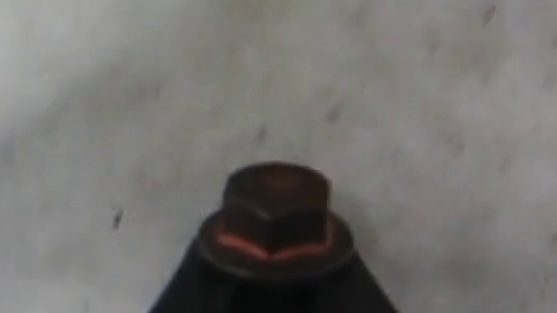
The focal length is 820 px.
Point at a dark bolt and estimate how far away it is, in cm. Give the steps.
Pixel: (275, 203)
Edge pixels: (222, 210), (327, 210)
Size in the image = 327 - 222 = 105 px
Physical size ≈ 1.3 cm
Distance from the camera = focal length * physical size / size in the image = 820 * 1.3 / 105 = 10.2 cm
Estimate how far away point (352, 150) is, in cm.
12.7
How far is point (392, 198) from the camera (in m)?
0.129
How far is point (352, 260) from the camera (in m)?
0.105
